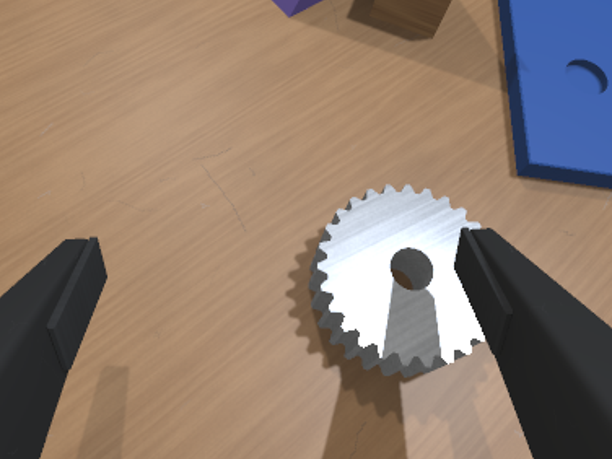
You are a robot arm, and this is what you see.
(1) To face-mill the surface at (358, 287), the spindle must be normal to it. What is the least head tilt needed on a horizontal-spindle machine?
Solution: 90 degrees
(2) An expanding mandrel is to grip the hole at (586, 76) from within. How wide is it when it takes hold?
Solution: 0.6 inches
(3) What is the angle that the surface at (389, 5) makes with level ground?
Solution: 90 degrees
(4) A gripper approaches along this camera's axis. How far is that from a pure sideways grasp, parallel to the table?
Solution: 65 degrees
